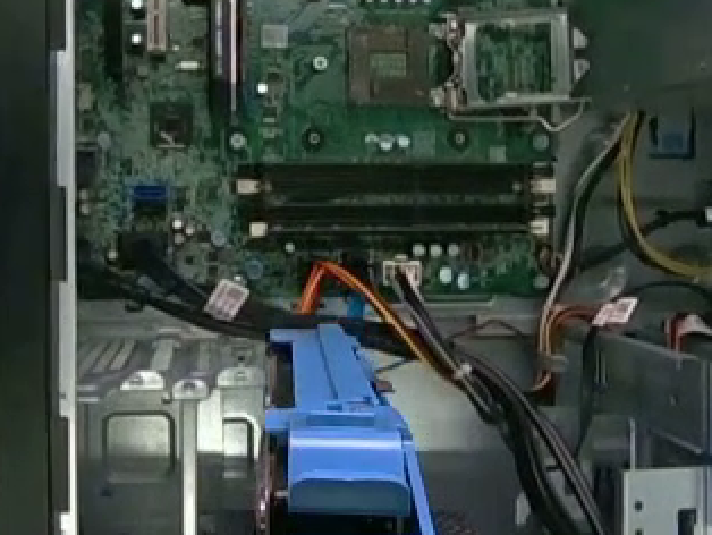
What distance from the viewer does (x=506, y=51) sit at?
47.0 cm

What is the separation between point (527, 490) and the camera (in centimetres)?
38.5

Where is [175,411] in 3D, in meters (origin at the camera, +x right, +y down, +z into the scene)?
(-0.093, 0.074, 0.464)

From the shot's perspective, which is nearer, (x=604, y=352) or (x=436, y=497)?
(x=604, y=352)

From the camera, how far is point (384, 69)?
45.8cm

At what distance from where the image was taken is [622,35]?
1.356 ft

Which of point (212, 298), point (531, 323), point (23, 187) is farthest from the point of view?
point (531, 323)

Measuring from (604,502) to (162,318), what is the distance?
0.223 metres

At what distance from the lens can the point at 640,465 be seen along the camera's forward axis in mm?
395

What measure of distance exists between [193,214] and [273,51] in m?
0.092

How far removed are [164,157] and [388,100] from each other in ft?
0.385

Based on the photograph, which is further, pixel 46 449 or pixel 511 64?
pixel 511 64

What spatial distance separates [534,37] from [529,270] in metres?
0.122

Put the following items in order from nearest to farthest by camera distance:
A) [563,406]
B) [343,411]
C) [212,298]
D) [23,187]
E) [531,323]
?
1. [343,411]
2. [23,187]
3. [212,298]
4. [563,406]
5. [531,323]

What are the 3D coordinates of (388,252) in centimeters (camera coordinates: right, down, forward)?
(1.6, -0.8, 45.6)

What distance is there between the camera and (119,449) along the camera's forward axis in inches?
18.15

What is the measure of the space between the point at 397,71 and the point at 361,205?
0.236 ft

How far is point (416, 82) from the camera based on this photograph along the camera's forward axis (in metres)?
0.460

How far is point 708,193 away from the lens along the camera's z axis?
504 mm

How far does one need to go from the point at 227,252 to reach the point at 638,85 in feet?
0.680

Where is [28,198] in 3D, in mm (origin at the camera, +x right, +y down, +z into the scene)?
(-106, -22, 283)

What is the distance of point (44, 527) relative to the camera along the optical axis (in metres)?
0.290

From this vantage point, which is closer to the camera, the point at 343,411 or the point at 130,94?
the point at 343,411
